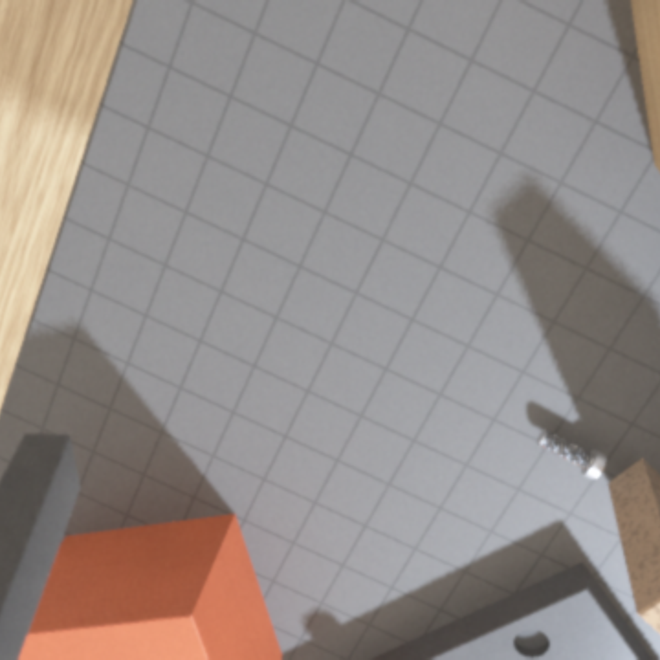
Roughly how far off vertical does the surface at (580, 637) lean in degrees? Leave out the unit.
90
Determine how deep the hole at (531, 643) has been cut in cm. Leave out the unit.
0.4
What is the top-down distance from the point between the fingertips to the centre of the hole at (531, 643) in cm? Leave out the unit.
16.5
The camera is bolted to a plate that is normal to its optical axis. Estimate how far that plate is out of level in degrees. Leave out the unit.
25
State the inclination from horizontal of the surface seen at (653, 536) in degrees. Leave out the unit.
90
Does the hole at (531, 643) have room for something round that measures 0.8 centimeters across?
yes
